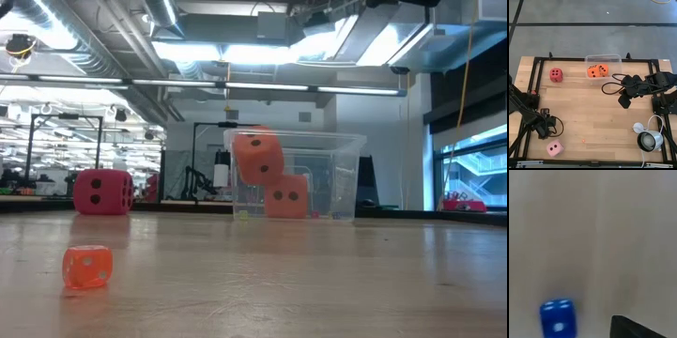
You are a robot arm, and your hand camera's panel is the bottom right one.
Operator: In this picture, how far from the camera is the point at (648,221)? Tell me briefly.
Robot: It's 125mm away.
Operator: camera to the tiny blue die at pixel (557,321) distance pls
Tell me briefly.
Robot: That's 117mm.
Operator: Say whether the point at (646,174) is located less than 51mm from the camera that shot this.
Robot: nope
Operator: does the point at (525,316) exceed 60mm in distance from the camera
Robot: yep
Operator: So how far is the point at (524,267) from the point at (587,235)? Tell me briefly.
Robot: Just about 29mm.
